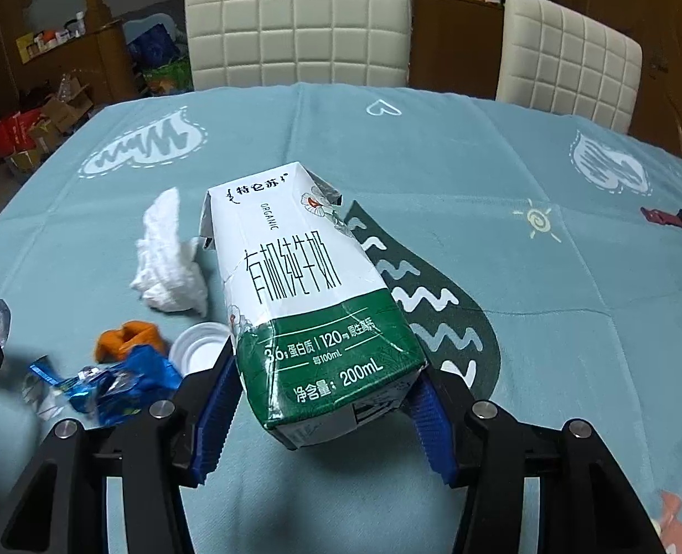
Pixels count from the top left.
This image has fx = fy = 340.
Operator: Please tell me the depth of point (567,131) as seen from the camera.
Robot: I'd say 39.5 centimeters.
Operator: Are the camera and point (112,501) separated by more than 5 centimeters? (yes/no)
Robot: Yes
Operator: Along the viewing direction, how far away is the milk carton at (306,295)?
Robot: Approximately 9.7 centimeters.
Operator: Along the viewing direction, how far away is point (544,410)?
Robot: I'd estimate 15.8 centimeters.
